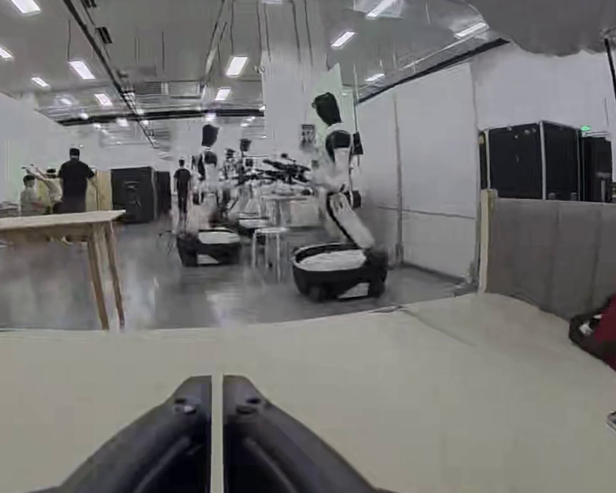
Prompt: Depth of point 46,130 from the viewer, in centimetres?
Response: 623.6 cm.

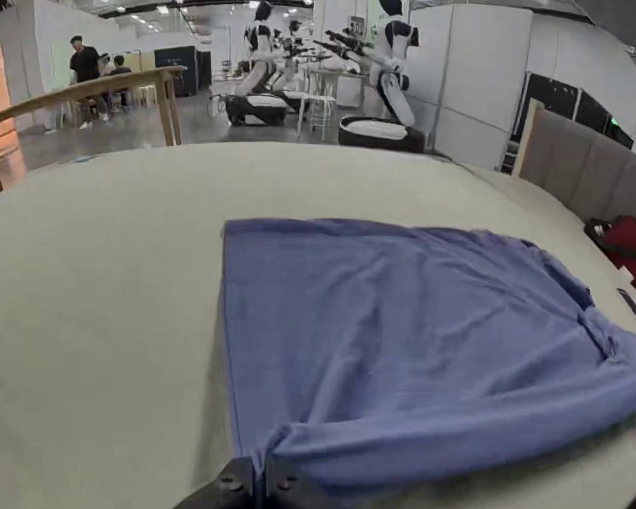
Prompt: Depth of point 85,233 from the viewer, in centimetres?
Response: 44.2 cm.

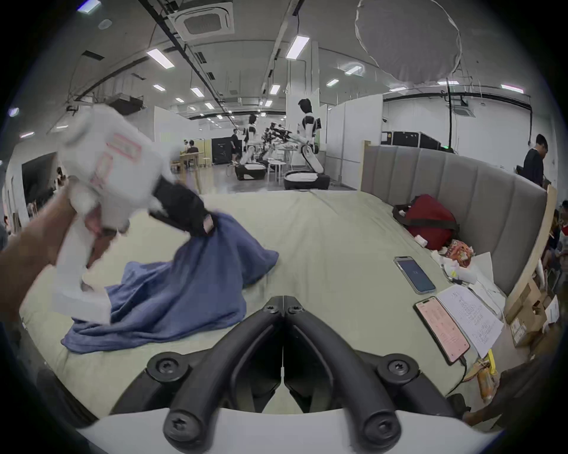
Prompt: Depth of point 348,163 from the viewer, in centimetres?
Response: 293.2 cm.

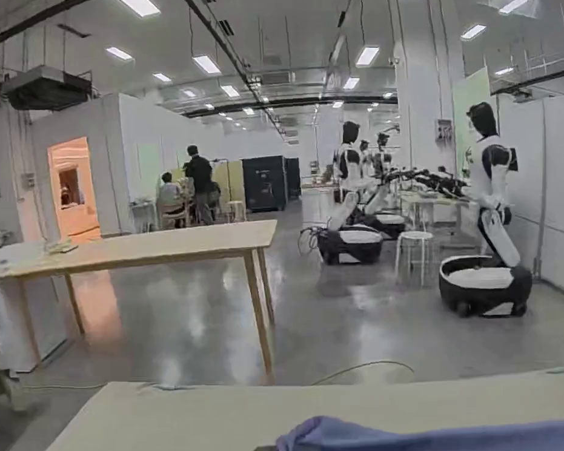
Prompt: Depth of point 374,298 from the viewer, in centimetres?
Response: 276.2 cm.

